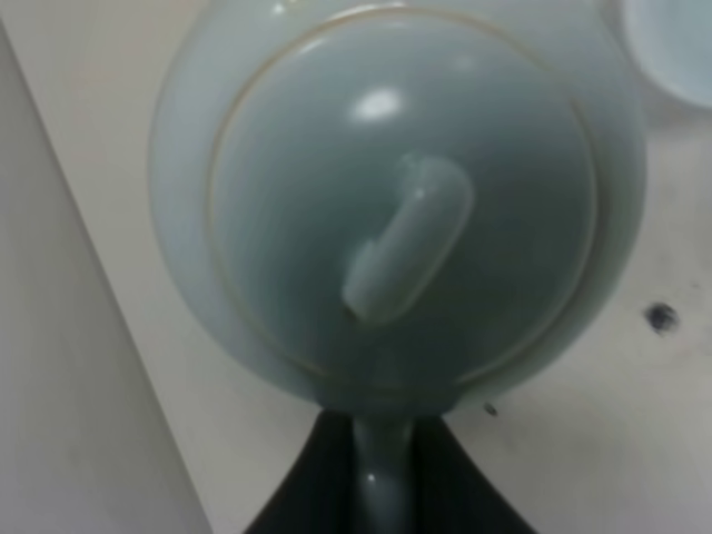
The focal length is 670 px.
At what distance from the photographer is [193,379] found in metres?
0.370

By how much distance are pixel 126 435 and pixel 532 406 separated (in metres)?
0.245

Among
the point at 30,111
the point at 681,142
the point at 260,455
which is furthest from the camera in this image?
the point at 30,111

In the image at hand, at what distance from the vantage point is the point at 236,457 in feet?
1.179

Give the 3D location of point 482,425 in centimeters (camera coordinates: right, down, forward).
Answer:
(5.1, 6.5, 27.2)

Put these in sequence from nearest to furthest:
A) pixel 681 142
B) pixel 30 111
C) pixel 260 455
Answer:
1. pixel 681 142
2. pixel 260 455
3. pixel 30 111

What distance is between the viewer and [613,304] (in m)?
0.235

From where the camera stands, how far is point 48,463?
0.371 meters

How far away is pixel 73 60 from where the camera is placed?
385 millimetres

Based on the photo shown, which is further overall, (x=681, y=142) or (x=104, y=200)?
(x=104, y=200)

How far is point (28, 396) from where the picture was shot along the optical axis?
14.85 inches

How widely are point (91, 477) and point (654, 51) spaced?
0.344 metres

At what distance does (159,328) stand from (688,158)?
27.9 cm

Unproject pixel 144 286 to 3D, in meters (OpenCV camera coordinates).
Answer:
(-0.119, 0.013, 0.382)

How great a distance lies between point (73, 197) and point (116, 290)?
0.062 meters

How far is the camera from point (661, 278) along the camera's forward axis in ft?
0.738

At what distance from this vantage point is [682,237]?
0.219 metres

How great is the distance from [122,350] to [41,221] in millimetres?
91

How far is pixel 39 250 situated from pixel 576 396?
12.36 inches

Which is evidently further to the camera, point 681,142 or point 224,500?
point 224,500

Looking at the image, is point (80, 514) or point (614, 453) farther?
point (80, 514)

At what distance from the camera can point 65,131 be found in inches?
15.71

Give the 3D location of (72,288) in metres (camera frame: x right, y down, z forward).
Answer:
(-0.169, 0.015, 0.409)
